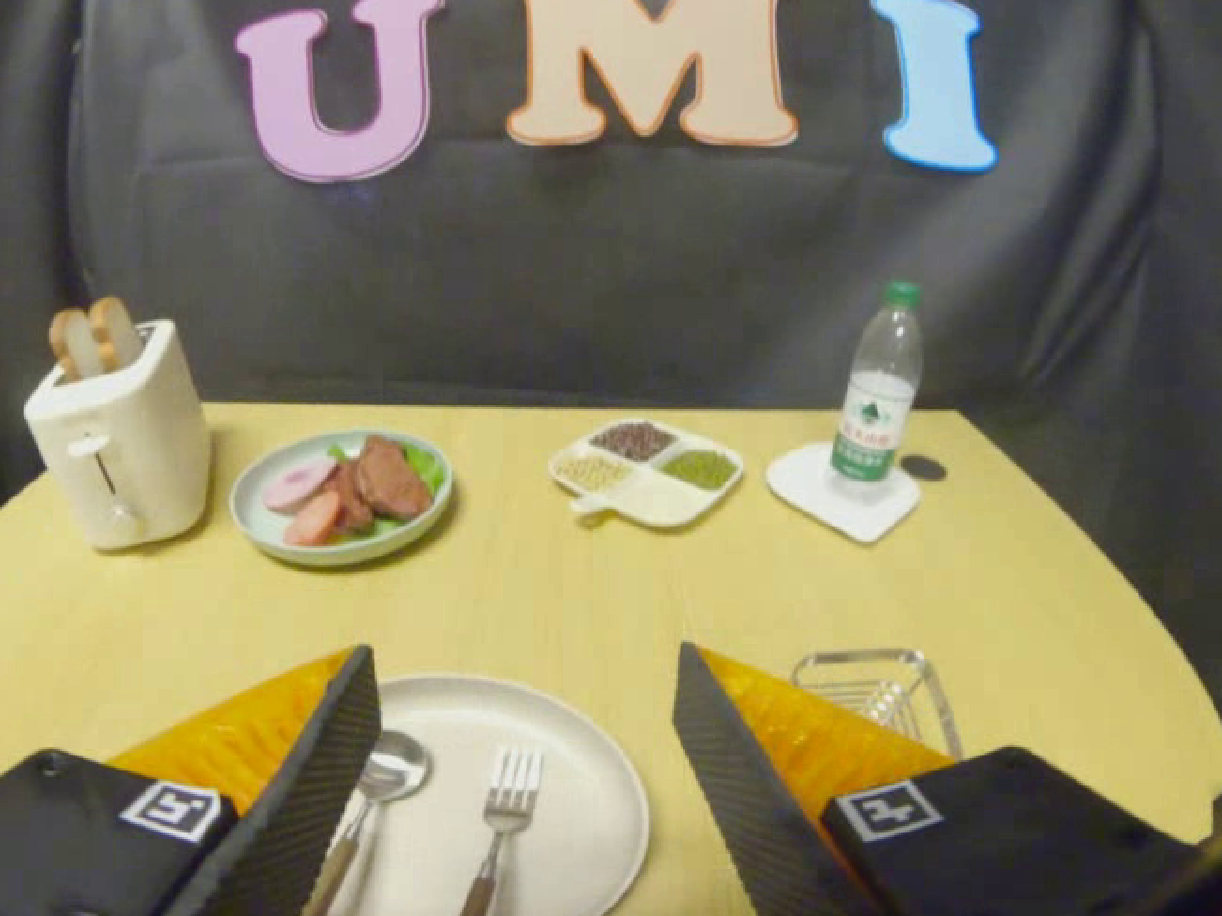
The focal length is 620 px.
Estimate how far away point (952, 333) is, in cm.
70.0
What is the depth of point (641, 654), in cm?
38.6
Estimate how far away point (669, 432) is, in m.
0.669
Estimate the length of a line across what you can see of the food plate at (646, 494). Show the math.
Actual size ≈ 17.8 cm
Edge pixels: (556, 453), (731, 489)
Size in pixels = √((731 − 556)² + (489 − 453)²) = 179 px
